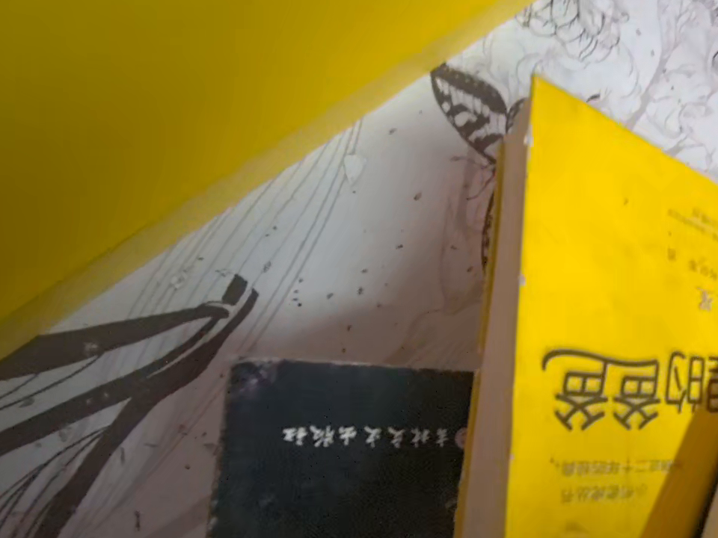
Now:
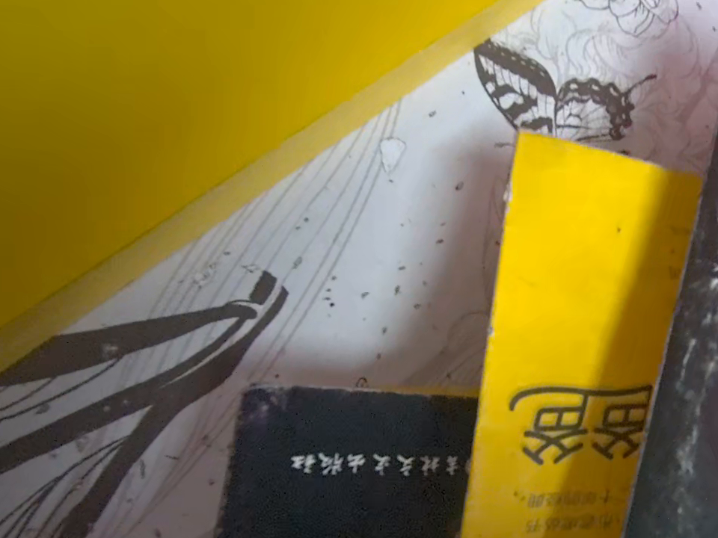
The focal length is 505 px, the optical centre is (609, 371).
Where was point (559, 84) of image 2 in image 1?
[510, 104]
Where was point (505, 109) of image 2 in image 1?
[460, 126]
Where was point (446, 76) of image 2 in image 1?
[405, 97]
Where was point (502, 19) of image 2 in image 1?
[458, 44]
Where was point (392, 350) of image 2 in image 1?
[356, 345]
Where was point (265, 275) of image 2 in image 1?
[237, 278]
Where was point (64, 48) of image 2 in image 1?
[47, 73]
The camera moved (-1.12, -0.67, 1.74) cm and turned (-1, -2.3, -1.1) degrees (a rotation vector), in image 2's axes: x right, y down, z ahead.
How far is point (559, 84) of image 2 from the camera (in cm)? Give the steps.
Same point in image 1: (510, 104)
Lens distortion: small, but non-square pixels can throw off triangulation
Depth by eye ≈ 17.9 cm
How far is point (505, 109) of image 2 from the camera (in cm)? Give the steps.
Same point in image 1: (460, 126)
Lens distortion: small, but non-square pixels can throw off triangulation
Depth by eye ≈ 17.3 cm
